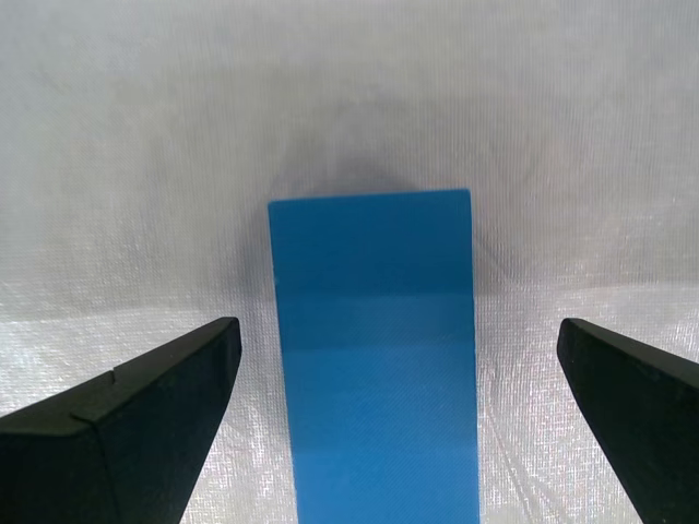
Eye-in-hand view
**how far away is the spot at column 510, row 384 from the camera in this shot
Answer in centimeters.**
Approximately 13.4 cm.

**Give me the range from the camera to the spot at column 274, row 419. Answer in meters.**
0.133 m.

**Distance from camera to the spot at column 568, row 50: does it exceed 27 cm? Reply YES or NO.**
NO

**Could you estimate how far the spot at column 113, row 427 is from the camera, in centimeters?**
Estimated at 6.1 cm.

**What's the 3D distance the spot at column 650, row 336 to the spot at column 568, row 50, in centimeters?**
approx 9.0 cm

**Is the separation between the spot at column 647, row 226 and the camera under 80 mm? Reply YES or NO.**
NO

